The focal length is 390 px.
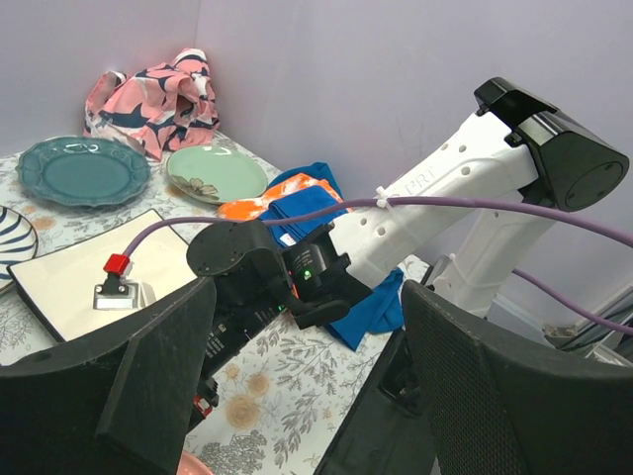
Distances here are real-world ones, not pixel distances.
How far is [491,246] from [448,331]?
0.36 meters

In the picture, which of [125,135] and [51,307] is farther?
[125,135]

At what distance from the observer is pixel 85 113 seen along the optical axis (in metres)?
0.76

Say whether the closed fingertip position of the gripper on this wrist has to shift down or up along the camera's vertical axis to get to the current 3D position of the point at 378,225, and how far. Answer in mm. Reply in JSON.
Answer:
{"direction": "up", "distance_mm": 32}

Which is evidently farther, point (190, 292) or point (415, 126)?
point (415, 126)

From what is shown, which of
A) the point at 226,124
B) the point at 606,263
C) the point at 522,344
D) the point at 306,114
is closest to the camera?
the point at 522,344

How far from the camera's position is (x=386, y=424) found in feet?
1.70

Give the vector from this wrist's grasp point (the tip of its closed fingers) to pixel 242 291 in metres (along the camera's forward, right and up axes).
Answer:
(0.182, -0.055, -0.025)

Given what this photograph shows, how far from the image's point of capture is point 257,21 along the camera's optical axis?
2.644 ft

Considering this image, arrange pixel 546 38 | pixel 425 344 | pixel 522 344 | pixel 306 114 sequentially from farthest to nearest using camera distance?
pixel 306 114
pixel 546 38
pixel 425 344
pixel 522 344

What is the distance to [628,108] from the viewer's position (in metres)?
0.56

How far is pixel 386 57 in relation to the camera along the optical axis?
2.323 ft

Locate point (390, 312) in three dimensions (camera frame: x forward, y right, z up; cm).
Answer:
(65.0, 13.7, -11.9)

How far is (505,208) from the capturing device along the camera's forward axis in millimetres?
329

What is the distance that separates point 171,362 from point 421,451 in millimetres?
499

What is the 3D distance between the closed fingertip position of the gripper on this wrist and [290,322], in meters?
0.45

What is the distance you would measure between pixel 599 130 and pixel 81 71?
2.946 feet

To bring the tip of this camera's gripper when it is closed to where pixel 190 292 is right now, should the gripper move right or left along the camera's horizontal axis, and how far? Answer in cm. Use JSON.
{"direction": "left", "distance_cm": 3.7}

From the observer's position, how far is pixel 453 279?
0.48m

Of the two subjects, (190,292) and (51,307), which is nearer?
(190,292)

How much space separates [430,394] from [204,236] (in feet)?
0.85

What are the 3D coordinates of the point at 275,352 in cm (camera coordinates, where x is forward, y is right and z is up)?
(54.2, -4.6, -15.6)

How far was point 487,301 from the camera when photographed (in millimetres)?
475

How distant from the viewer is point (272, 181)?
79.1 cm

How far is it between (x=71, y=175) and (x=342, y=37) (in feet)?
1.80

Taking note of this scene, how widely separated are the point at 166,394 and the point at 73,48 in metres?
0.80

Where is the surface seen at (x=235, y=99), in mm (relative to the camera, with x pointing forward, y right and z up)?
(919, -173, 336)
